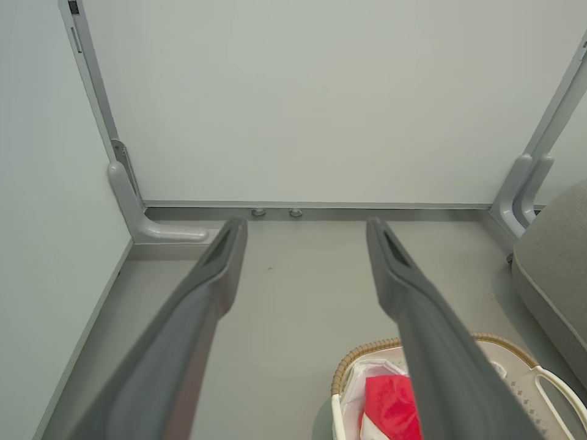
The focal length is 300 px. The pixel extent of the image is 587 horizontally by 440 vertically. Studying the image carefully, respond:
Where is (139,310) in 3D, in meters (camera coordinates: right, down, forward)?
(-0.279, 0.164, 0.542)

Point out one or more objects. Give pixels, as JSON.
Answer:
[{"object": "basket", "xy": [542, 379]}]

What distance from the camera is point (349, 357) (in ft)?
1.203

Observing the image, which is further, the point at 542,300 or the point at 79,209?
the point at 542,300

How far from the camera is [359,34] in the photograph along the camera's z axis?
1.615 feet

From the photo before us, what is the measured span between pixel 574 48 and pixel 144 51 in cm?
79.6

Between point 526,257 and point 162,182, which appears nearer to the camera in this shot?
point 526,257

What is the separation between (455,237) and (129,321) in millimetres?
754

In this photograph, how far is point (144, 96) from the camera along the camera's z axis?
52.0cm

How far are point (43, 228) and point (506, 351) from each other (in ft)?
1.979

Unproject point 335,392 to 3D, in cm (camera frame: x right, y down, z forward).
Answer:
(4.7, 19.3, 33.8)

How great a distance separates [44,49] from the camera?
0.323 meters

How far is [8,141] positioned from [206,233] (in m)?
0.349

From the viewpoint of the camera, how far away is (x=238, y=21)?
46.2 centimetres

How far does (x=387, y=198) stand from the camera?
0.732m

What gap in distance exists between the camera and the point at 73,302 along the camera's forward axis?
399 millimetres

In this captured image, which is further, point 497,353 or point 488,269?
point 488,269

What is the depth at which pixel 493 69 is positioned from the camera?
0.551m
